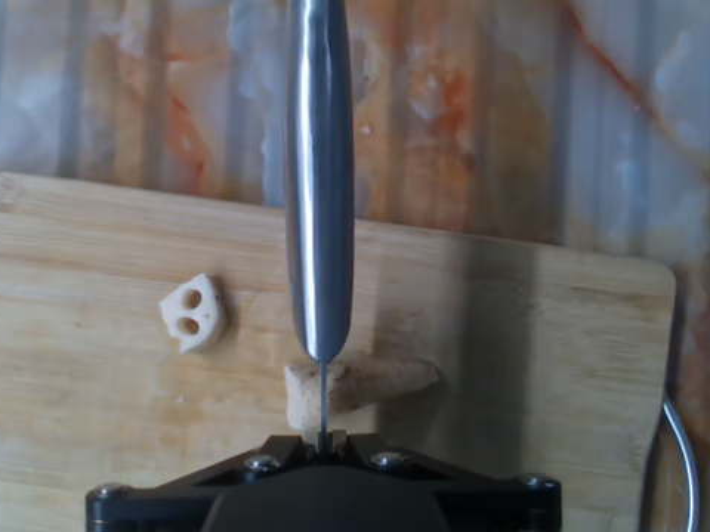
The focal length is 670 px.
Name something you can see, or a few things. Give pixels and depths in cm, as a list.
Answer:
- root (360, 387): 30.0 cm
- board (67, 386): 30.2 cm
- knife (320, 192): 16.0 cm
- slice (193, 314): 29.5 cm

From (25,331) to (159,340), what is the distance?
60 millimetres

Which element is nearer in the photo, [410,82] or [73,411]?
[73,411]

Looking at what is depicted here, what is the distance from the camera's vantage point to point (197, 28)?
0.327m

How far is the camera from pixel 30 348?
302 millimetres

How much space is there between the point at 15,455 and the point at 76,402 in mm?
36

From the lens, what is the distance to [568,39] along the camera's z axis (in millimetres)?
336

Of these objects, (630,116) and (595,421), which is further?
(630,116)

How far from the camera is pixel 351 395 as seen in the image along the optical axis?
0.299 metres

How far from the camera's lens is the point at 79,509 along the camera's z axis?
301 millimetres

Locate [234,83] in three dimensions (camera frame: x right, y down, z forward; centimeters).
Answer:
(-5.9, -9.0, 32.7)

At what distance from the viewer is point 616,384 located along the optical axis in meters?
0.316

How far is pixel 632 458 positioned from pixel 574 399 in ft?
0.125

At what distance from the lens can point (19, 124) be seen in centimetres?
32.1

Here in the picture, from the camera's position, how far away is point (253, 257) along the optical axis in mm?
309

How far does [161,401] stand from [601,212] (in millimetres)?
230

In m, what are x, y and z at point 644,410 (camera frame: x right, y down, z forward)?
(0.134, 0.067, 0.317)
